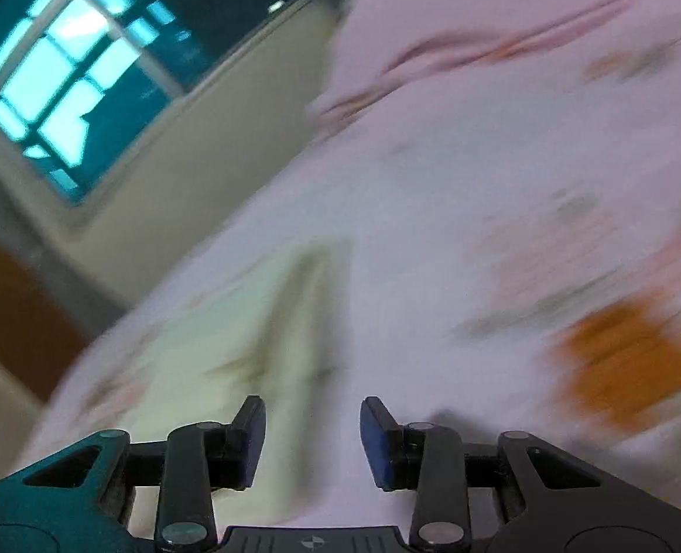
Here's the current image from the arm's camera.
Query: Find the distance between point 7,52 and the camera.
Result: 1.48 m
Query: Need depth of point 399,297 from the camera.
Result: 0.28 m
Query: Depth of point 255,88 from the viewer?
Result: 1.66 m
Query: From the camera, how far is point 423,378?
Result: 0.21 m
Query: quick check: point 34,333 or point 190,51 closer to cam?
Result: Point 190,51
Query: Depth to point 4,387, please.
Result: 2.03 m
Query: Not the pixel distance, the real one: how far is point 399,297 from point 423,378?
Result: 0.08 m
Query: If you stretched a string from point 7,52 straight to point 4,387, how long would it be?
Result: 1.96 m
